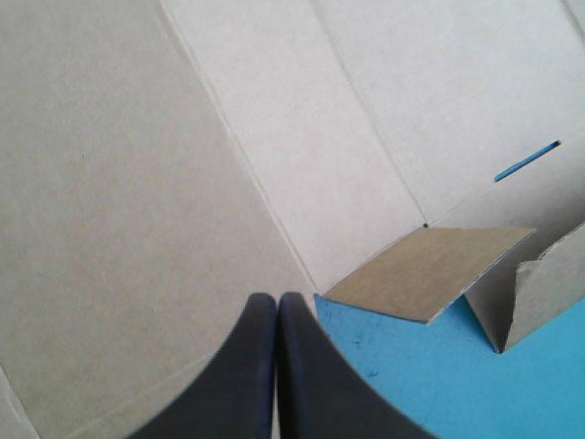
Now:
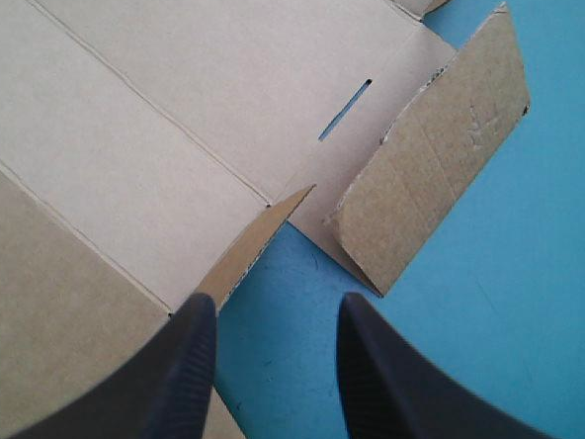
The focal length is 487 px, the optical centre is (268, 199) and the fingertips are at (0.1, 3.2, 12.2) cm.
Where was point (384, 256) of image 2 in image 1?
[530, 318]
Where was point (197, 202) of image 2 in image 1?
[365, 193]
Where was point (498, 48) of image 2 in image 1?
out of view
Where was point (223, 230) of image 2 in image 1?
[380, 232]
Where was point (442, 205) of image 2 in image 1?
out of view
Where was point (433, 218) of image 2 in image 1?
[574, 298]
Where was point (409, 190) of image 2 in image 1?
[582, 266]
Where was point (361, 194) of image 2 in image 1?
[558, 255]
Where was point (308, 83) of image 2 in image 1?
[502, 121]
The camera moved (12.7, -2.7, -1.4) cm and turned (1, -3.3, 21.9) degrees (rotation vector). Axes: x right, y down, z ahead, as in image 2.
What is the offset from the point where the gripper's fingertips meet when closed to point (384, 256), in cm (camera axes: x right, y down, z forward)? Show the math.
Same point in image 1: (530, 318)
Lens distortion: small
Corrected for the turn = (530, 318) rotated by (-1, 3.3, -21.9) degrees = (596, 215)
Parallax in x = 596 − 384 = 212 px
Pixels from centre = 596 − 268 = 328 px
Depth = (focal length × move right − pixels from centre × move ahead) / parallax = (487 × 12.7 − 328 × (-1.4)) / 212 = (6184.9 − (-459.2)) / 212 = 6644.1 / 212 = 31.3 cm
Right of the camera = (x − centre x) × depth / focal length = (384 − 268) × 31.3 / 487 = 7.5 cm
Down from the camera = (y − centre y) × depth / focal length = (256 − 199) × 31.3 / 487 = 3.7 cm
From the fingertips = (right, down, depth) − fingertips = (7.5, 3.7, 31.3) − (0.1, 3.2, 12.2) = (7.4, 0.5, 19.1) cm
Is that point where the fingertips would close? no
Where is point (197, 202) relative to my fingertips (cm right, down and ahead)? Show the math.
Same point in image 1: (365, 193)
Lens distortion: small
Corrected for the turn = (365, 193) rotated by (-1, 3.3, -21.9) degrees = (386, 160)
Parallax in x = 386 − 197 = 189 px
Pixels from centre = 386 − 268 = 118 px
Depth = (focal length × move right − pixels from centre × move ahead) / parallax = (487 × 12.7 − 118 × (-1.4)) / 189 = (6184.9 − (-165.2)) / 189 = 6350.1 / 189 = 33.6 cm
Right of the camera = (x − centre x) × depth / focal length = (197 − 268) × 33.6 / 487 = -4.9 cm
Down from the camera = (y − centre y) × depth / focal length = (202 − 199) × 33.6 / 487 = 0.2 cm
From the fingertips = (right, down, depth) − fingertips = (-4.9, 0.2, 33.6) − (0.1, 3.2, 12.2) = (-5.0, -3.0, 21.4) cm
Is that point where the fingertips would close? no
